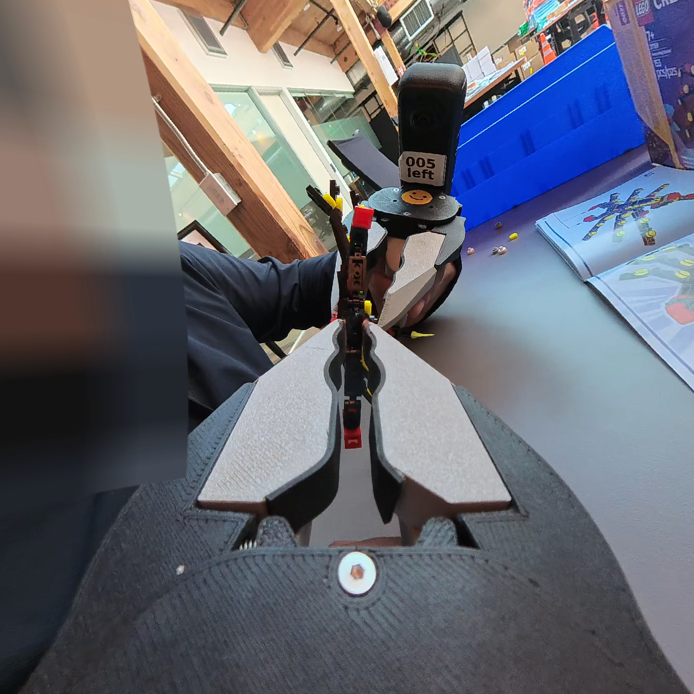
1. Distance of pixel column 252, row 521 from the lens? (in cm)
~6.1 cm
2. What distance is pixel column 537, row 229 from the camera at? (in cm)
~33.2 cm
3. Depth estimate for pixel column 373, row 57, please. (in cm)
~429.3 cm
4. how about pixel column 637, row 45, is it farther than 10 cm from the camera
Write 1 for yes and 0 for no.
1
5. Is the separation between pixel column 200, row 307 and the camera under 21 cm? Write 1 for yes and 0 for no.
0
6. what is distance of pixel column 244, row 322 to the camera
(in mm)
~460 mm
